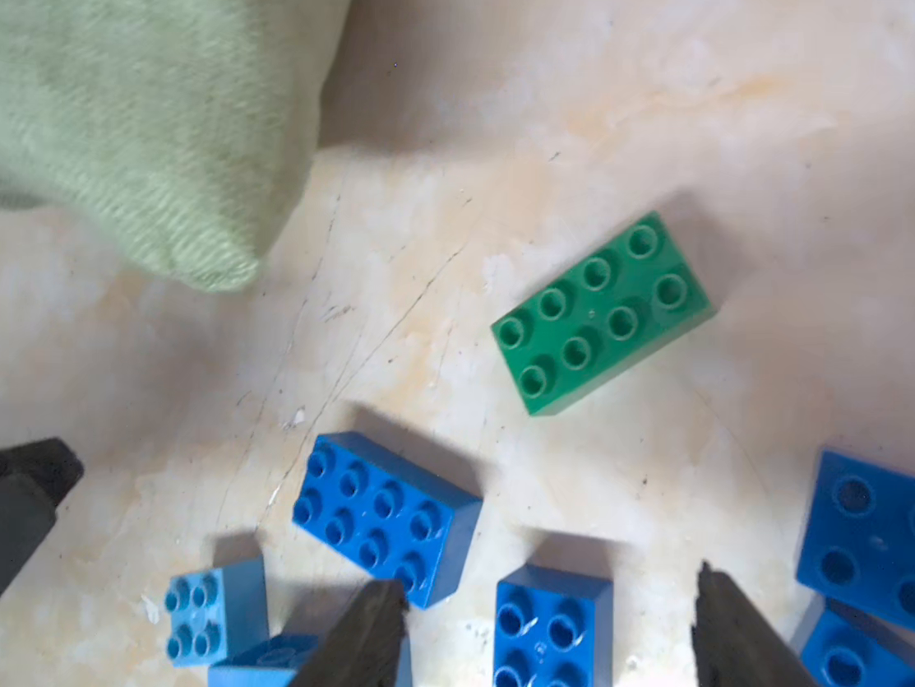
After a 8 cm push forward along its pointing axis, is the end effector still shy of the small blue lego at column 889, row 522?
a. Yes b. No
b
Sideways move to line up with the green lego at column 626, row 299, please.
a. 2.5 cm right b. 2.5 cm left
a
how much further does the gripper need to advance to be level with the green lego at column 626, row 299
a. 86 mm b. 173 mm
a
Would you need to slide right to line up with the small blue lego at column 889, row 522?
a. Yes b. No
a
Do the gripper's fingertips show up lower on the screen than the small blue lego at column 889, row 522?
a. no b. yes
b
